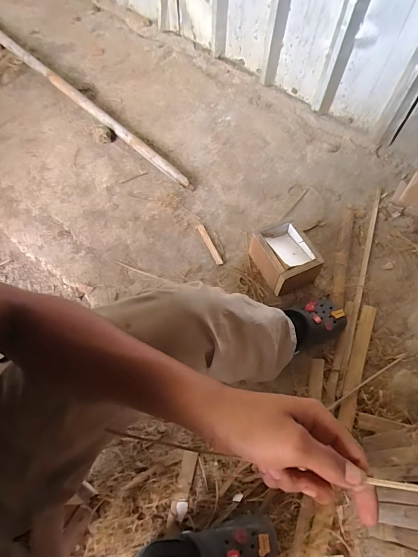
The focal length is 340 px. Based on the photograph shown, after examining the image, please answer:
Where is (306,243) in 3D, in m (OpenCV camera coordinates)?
(0.254, -0.093, 0.863)

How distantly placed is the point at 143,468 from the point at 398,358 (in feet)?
2.050

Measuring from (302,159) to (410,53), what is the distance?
1.378 feet

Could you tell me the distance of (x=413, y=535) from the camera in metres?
0.500

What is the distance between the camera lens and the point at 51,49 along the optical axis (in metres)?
1.392

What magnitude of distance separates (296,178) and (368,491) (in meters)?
0.988

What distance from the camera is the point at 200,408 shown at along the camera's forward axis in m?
0.276

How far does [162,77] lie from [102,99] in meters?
0.251

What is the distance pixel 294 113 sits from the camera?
1252 millimetres

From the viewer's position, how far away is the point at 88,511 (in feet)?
2.019

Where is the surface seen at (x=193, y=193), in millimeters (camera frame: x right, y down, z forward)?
(-47, -268, 1052)

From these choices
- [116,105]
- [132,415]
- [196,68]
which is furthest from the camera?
[196,68]

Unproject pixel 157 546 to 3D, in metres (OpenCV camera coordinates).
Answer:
(-0.089, 0.469, 0.620)

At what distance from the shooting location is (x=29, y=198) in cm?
104.8

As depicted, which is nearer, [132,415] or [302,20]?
[132,415]

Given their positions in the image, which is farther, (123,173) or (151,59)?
(151,59)

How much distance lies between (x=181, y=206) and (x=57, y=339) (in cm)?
74.3

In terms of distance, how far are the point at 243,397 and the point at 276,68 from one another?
1325 mm

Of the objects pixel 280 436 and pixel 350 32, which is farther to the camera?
pixel 350 32

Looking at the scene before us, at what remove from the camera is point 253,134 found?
1.176 m

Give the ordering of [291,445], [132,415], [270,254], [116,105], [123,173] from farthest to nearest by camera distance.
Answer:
[116,105], [123,173], [270,254], [132,415], [291,445]

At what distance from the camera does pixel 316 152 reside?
1.147m

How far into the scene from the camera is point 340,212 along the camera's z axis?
39.92 inches
